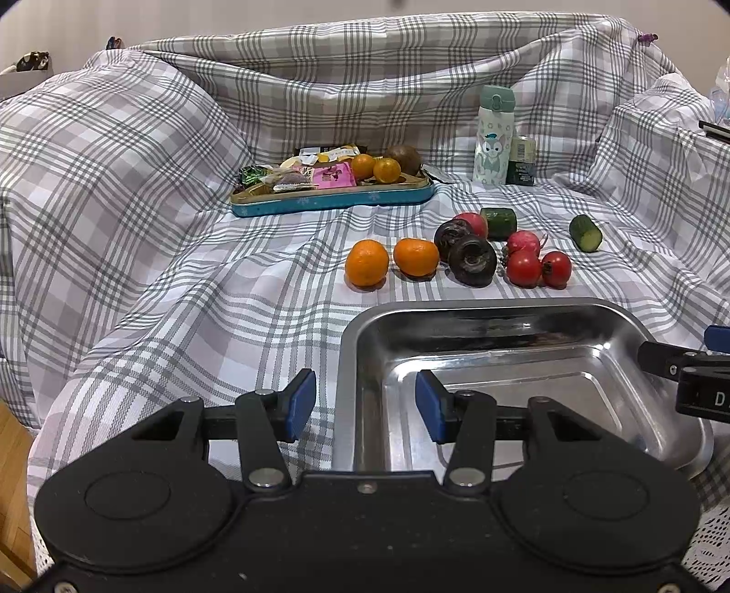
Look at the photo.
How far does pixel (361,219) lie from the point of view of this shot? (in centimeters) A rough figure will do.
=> 41 cm
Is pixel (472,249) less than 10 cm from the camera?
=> no
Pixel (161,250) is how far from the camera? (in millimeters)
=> 378 mm
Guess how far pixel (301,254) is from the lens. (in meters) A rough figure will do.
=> 0.32 m
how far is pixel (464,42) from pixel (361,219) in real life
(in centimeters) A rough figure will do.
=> 42 cm
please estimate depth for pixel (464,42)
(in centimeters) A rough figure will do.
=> 48 cm
